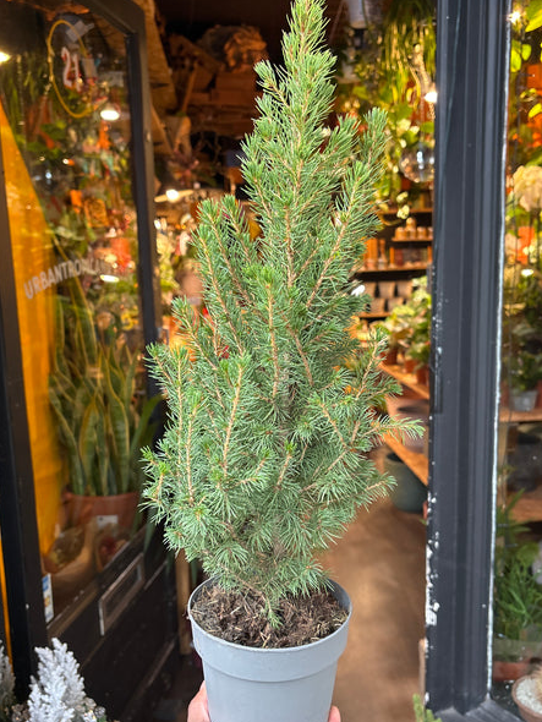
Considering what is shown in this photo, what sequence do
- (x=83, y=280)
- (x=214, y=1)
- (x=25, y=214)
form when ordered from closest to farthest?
1. (x=25, y=214)
2. (x=83, y=280)
3. (x=214, y=1)

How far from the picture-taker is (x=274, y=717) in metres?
0.84

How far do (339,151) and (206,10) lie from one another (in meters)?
4.80

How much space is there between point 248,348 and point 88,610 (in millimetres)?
1494

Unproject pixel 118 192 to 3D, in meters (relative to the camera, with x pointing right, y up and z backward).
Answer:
(-0.56, 0.62, -2.49)

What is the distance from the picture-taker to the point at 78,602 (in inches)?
76.5

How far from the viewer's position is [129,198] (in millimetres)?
2564

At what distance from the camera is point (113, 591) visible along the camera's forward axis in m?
2.12

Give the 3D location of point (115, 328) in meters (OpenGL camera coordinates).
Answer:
(-0.54, 0.11, -2.38)

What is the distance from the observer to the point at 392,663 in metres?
2.75

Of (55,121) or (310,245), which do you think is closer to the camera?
(310,245)

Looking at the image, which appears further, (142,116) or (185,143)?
(185,143)

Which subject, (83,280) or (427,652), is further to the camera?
(83,280)

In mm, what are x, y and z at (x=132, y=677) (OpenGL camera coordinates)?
(-455, -1042, -2202)

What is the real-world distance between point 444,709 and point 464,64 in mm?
1432

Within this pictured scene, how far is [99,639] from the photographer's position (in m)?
2.02

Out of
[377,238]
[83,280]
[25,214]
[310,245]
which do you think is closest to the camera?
[310,245]

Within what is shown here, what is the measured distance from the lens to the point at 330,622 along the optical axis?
864 mm

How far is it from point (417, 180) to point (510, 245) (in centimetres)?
149

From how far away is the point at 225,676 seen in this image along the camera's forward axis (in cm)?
84

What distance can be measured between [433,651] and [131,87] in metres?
2.14

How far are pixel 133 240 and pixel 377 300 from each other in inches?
151

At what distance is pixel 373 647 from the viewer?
2.86 m
